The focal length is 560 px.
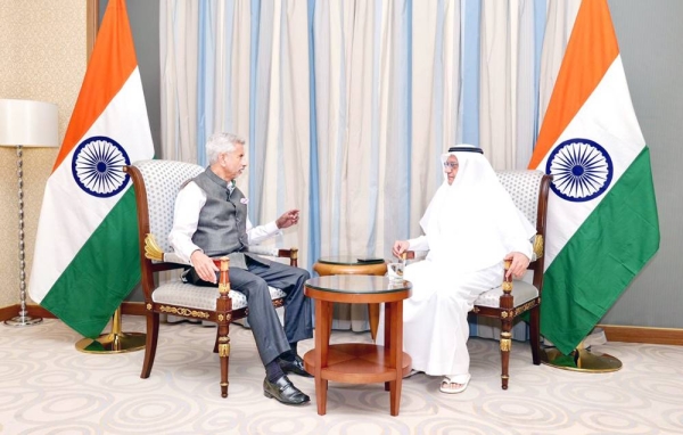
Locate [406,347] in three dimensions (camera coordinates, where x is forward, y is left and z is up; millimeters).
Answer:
(2848, -334, -664)

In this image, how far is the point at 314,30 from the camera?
12.8ft

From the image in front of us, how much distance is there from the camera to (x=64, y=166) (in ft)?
11.6

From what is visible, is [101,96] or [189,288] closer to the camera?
[189,288]

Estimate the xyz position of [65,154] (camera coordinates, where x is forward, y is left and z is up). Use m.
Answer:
(3.55, 1.75, 0.40)

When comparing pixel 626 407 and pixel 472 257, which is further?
pixel 472 257

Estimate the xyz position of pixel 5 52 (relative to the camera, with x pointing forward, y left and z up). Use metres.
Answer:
(4.10, 2.47, 1.21)

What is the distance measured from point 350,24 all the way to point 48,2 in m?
2.31

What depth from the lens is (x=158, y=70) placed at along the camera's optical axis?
13.8 feet

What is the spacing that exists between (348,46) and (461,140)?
1.01 metres

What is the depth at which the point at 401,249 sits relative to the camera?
10.5 ft

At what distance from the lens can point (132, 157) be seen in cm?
357

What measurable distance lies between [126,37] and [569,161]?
2.92 m

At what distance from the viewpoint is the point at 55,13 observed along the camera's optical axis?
4.19m

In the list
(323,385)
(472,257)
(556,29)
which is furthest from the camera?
(556,29)

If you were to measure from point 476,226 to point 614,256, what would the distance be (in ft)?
2.83

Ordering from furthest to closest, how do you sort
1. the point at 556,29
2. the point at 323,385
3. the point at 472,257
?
the point at 556,29 > the point at 472,257 > the point at 323,385

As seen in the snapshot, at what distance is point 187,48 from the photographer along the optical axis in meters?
4.04

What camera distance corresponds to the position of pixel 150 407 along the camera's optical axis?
99.2 inches

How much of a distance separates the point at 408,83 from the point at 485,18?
65 centimetres

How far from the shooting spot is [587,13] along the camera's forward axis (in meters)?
3.30

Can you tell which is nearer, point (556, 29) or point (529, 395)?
point (529, 395)

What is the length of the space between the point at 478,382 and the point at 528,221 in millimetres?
955
